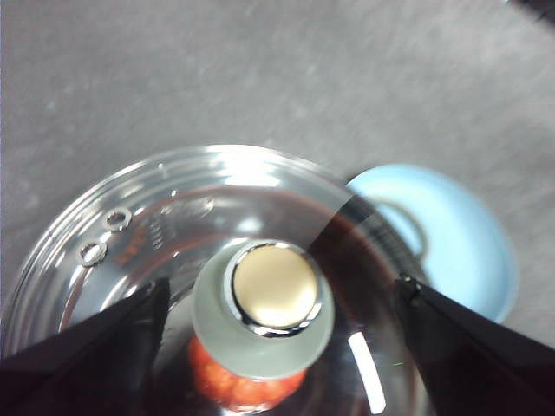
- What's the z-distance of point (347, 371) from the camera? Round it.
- 12 in
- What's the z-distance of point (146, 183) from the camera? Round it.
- 10 in
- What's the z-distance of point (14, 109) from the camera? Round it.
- 17 in
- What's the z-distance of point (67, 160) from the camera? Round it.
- 16 in
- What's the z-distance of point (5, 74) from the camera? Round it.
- 18 in
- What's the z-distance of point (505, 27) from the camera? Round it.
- 30 in
